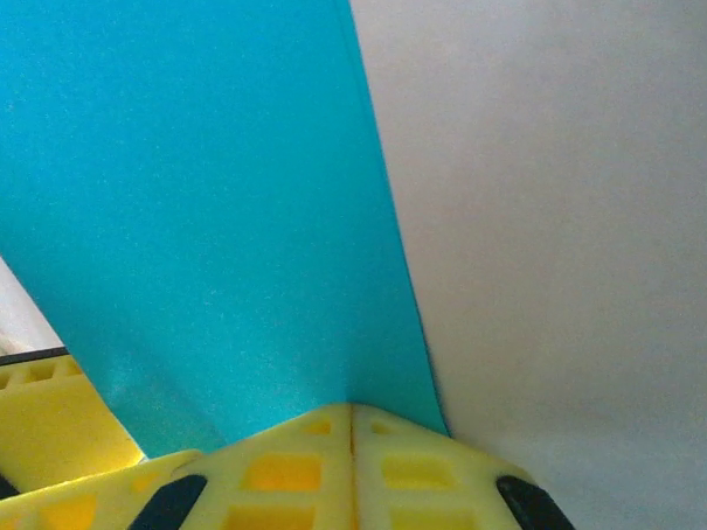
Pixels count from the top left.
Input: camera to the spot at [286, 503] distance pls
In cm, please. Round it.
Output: approximately 6 centimeters
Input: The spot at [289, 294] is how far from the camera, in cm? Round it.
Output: approximately 8 centimeters
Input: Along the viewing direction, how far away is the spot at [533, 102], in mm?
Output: approximately 44 millimeters
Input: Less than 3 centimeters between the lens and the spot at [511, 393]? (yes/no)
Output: no
